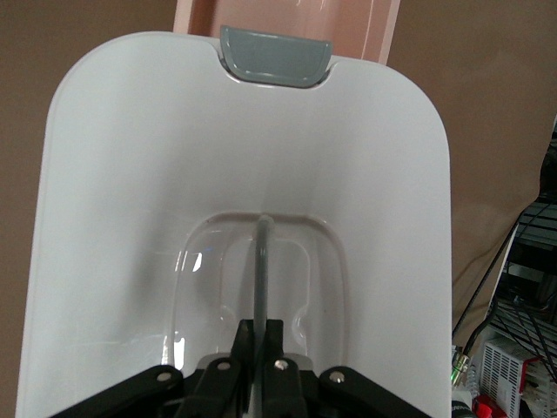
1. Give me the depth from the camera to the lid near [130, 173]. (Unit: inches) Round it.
7
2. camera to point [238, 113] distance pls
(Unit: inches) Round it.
7
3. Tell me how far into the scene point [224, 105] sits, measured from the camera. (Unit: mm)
177
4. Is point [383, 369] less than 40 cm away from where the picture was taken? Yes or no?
Yes.
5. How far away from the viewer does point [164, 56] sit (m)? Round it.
0.16
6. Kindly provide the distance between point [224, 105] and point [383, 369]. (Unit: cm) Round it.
17
